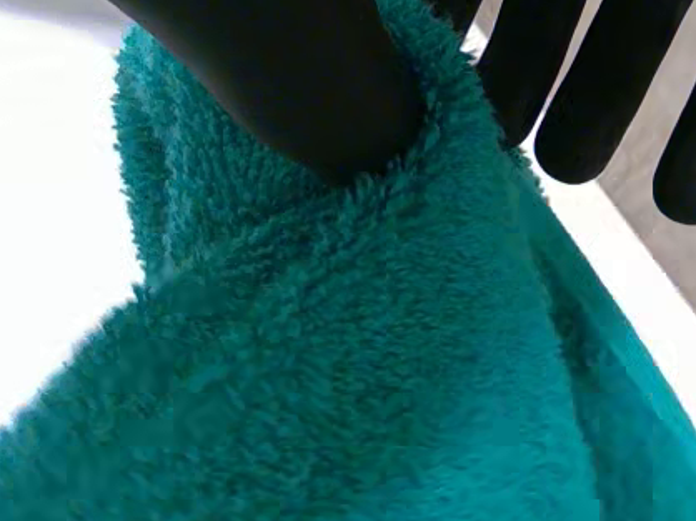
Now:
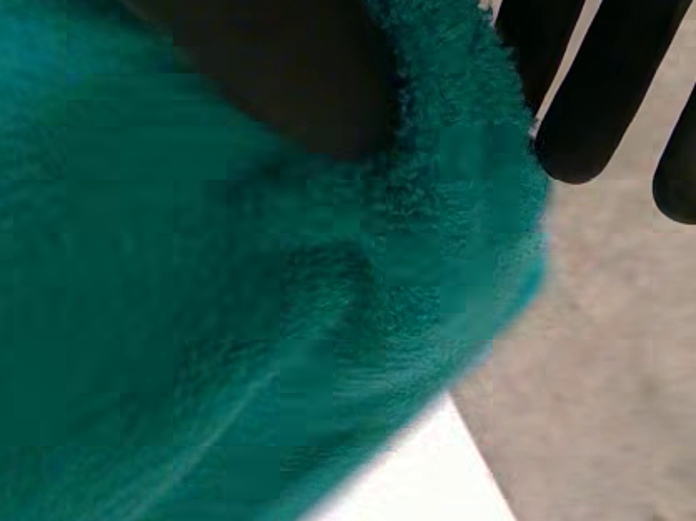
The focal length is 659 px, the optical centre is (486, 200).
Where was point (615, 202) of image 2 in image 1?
out of view
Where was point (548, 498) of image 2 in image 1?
out of view
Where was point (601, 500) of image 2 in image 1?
out of view
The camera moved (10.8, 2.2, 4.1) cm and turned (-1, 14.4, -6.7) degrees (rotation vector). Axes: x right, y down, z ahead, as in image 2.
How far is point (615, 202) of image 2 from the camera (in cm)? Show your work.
In image 1: out of view, so can't triangulate
Depth by eye ≈ 54.6 cm
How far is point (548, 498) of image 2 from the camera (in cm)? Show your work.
In image 1: out of view, so can't triangulate
Depth by eye ≈ 55.3 cm
